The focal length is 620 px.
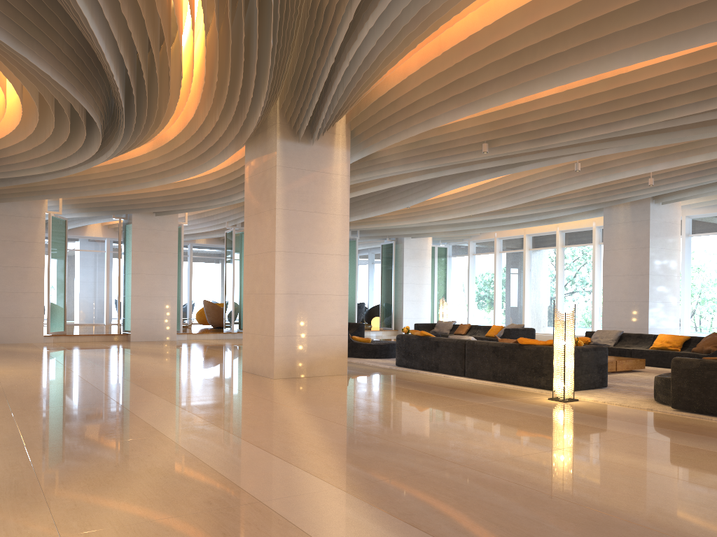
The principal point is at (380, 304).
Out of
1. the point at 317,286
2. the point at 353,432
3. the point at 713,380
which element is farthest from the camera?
the point at 317,286

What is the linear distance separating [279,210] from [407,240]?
13.4m

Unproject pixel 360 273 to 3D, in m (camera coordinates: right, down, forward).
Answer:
(-0.94, -1.50, 29.68)

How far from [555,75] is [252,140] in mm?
5016

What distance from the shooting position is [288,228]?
9.19 metres

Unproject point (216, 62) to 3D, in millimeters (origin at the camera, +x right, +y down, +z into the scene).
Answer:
(-2014, -2985, 7657)

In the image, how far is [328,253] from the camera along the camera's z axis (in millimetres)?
9552

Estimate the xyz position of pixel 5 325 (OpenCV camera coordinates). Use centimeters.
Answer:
(-946, 54, 1567)

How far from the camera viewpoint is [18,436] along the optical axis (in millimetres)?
5047

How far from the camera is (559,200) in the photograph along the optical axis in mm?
14899

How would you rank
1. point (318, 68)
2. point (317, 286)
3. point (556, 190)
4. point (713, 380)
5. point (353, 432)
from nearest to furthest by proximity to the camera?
point (353, 432), point (713, 380), point (318, 68), point (317, 286), point (556, 190)

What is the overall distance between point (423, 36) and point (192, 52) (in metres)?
3.25

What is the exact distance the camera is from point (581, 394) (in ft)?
25.5

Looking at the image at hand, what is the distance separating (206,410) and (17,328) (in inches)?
473

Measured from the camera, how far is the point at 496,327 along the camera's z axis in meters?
15.8

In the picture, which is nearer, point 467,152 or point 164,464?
point 164,464

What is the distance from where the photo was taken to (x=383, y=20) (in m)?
5.64

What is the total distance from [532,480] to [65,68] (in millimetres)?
6503

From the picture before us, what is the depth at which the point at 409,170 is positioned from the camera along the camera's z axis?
11170mm

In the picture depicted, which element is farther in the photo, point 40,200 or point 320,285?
point 40,200

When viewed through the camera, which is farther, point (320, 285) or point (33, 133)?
point (33, 133)

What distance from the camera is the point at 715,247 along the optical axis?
51.1ft

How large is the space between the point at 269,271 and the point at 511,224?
1052 centimetres
